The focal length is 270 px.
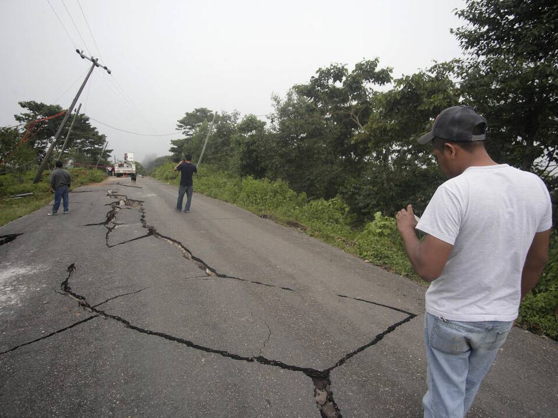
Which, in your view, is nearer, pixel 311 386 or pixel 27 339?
pixel 311 386

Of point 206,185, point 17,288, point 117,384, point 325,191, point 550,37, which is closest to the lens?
point 117,384

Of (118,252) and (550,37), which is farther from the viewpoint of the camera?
(550,37)

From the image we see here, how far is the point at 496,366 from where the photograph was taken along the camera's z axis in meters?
2.28

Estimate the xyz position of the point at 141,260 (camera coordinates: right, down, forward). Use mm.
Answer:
(-2213, 838, 4388)

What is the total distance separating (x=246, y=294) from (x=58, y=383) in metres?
1.88

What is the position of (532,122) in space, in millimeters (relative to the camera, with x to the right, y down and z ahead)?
(5886, -2006, 6187)

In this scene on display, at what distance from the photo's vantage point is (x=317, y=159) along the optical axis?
1196cm

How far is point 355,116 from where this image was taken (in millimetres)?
11139

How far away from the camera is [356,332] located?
8.81ft

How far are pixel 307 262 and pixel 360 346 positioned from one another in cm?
229

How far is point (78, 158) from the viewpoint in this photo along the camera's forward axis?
32.6 meters

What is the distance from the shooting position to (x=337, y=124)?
458 inches

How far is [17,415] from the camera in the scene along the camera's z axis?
1.73 m

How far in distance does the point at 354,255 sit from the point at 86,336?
424 centimetres

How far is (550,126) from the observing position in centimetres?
578

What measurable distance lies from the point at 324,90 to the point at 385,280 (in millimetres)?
9846

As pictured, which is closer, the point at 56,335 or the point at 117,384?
the point at 117,384

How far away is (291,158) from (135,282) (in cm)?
965

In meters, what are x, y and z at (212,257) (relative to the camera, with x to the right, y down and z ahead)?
(-1.14, 0.83, 4.66)

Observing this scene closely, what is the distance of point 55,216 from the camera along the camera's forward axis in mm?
7638

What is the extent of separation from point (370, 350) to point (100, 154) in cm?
4820

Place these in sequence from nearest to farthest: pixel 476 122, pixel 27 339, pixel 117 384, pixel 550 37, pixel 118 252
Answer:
pixel 476 122, pixel 117 384, pixel 27 339, pixel 118 252, pixel 550 37
